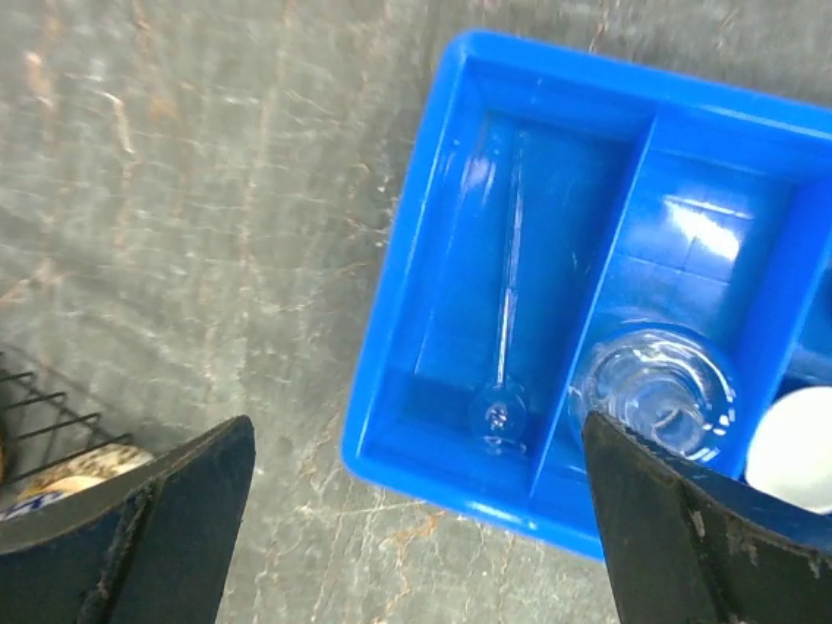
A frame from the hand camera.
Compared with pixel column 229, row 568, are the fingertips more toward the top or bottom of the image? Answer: Top
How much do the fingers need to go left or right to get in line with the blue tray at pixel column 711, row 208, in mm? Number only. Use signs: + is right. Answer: 150
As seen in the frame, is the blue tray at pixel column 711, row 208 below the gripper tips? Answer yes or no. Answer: No
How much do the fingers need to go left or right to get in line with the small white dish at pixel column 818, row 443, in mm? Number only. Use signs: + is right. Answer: 196
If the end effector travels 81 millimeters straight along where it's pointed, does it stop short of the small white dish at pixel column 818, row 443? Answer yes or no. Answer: No
